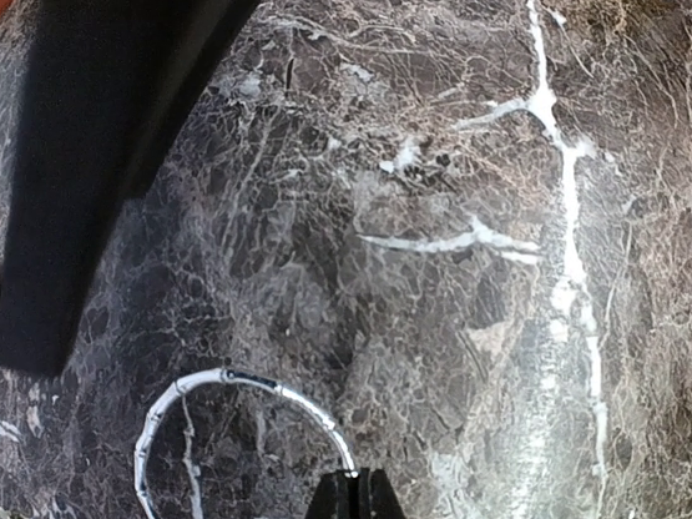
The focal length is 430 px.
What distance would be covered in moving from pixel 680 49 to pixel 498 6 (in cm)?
10.8

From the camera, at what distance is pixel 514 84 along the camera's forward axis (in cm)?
17.0

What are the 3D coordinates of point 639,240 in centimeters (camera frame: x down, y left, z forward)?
(-0.8, -12.4, 15.2)

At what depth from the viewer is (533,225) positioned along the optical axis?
0.159 metres

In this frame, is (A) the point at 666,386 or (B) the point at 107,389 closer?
(A) the point at 666,386

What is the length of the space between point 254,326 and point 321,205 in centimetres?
5.5

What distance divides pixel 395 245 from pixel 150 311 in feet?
0.355

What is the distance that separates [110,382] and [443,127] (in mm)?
184

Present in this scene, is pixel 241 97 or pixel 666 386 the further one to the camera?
pixel 241 97

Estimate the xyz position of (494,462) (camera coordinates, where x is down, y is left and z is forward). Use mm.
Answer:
(78, -57, 145)

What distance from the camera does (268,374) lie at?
0.530 ft

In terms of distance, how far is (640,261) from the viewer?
15.1cm

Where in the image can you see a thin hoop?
(223, 373)

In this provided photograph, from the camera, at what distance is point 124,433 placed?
16.4cm

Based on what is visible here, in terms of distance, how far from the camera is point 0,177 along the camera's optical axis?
199mm

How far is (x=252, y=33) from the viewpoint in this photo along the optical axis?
191mm

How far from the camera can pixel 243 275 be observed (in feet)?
0.556
